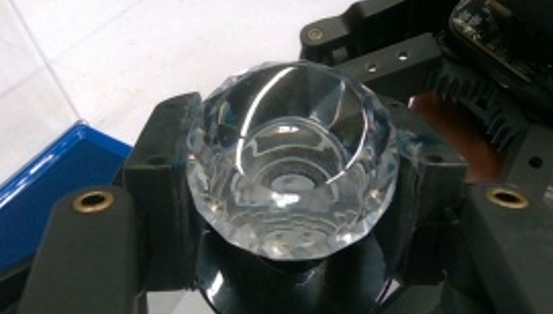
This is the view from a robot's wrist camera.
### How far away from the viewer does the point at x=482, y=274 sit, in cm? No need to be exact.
7 centimeters

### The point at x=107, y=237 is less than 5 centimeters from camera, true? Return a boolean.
False

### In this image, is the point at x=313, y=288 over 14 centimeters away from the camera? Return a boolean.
False

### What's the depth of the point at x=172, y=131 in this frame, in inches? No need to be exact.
3 inches

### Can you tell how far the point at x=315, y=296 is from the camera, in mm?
99 millimeters

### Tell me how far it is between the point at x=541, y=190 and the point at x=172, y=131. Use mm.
96 millimeters

